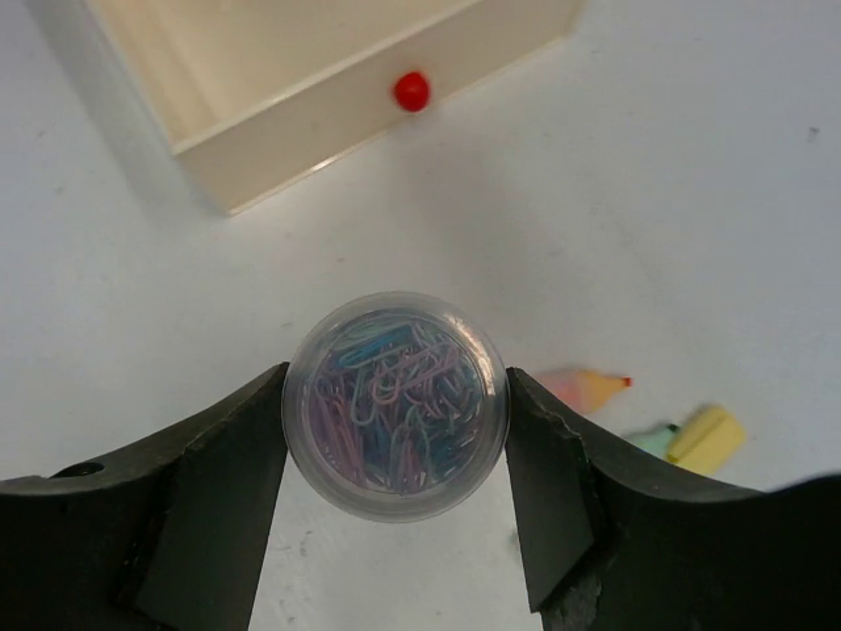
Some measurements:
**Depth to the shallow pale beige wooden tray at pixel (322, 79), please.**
0.211 meters

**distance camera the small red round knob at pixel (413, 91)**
0.249 meters

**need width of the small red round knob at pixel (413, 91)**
0.017 meters

